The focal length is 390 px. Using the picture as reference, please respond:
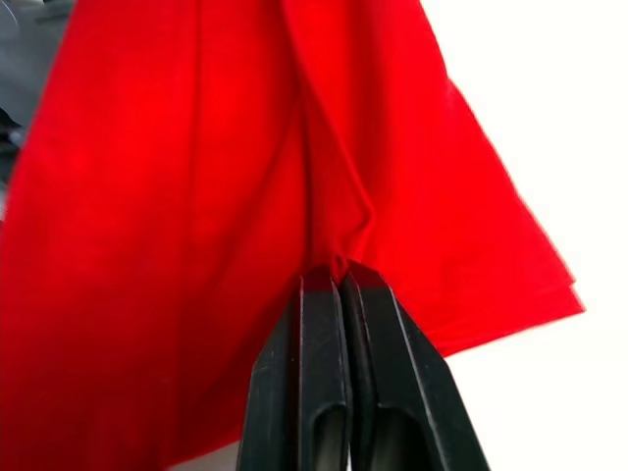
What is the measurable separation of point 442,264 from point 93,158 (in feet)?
0.39

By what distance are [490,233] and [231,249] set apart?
0.08 m

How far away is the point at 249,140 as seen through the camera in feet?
0.42

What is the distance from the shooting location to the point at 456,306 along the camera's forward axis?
102 mm

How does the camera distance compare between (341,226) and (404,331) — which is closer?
(404,331)

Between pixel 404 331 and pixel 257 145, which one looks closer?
pixel 404 331

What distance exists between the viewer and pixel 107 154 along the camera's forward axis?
0.13m

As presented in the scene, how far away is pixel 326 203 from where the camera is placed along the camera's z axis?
106 millimetres

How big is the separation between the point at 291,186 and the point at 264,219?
0.042ft

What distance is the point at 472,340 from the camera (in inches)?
3.84

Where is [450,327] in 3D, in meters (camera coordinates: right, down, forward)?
(0.035, 0.024, 0.099)

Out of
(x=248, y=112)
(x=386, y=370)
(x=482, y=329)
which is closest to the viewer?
(x=386, y=370)

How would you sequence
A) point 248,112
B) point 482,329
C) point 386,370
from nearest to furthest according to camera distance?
point 386,370
point 482,329
point 248,112

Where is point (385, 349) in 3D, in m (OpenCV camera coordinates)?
(0.011, 0.019, 0.063)

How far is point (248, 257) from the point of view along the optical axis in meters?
0.11

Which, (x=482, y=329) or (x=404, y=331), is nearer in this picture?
(x=404, y=331)

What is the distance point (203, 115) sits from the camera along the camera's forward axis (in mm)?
134

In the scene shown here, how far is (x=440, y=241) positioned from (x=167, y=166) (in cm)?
8.9

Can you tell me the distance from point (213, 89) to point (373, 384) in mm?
119

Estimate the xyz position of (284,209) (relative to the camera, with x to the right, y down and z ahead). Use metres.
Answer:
(-0.009, -0.007, 0.111)

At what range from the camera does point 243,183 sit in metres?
0.12

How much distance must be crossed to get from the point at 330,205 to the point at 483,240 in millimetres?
46

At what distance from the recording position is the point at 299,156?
0.12 meters
